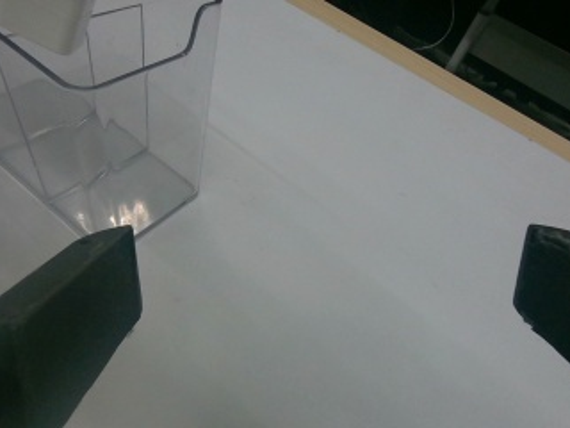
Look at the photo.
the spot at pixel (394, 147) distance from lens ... 27 centimeters
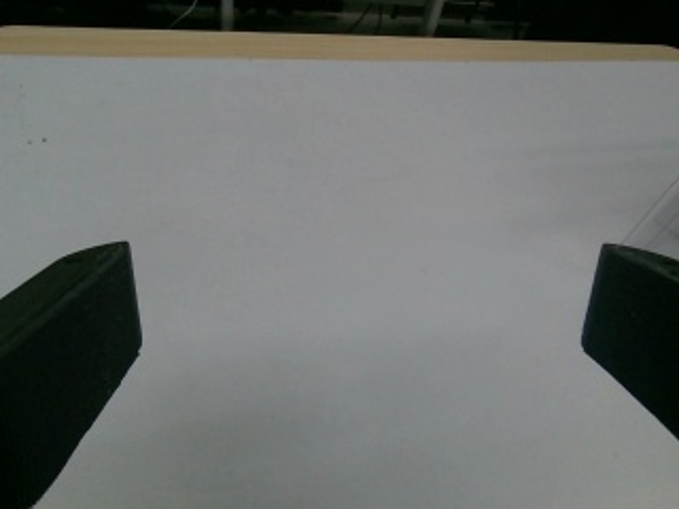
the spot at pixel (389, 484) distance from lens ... 16 centimeters
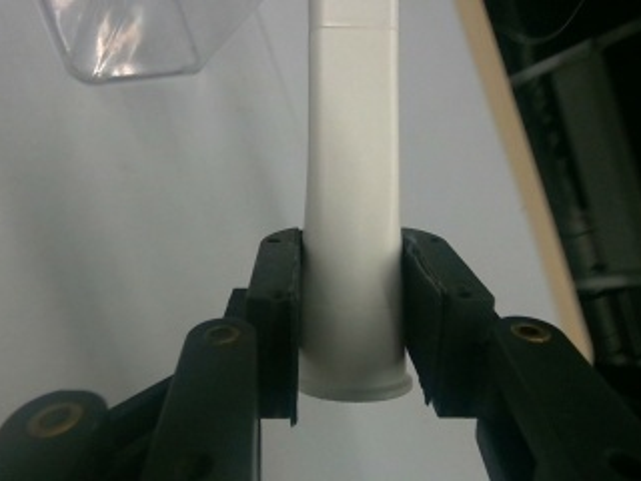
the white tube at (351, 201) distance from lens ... 9 centimeters
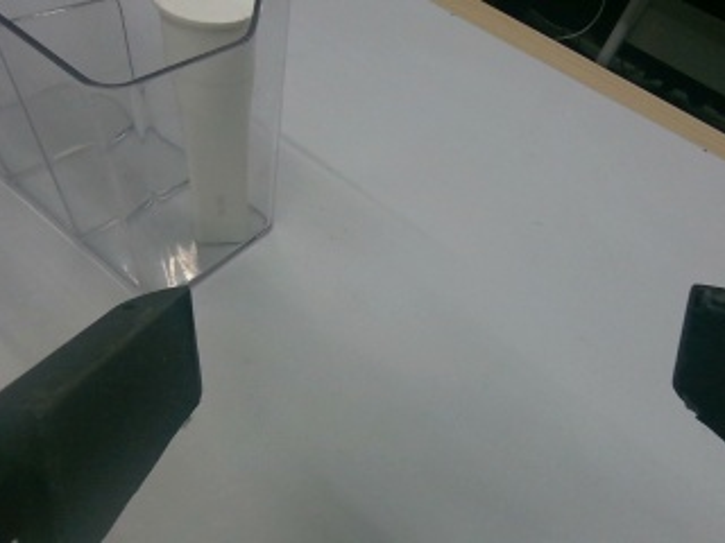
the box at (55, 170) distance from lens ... 15 centimeters
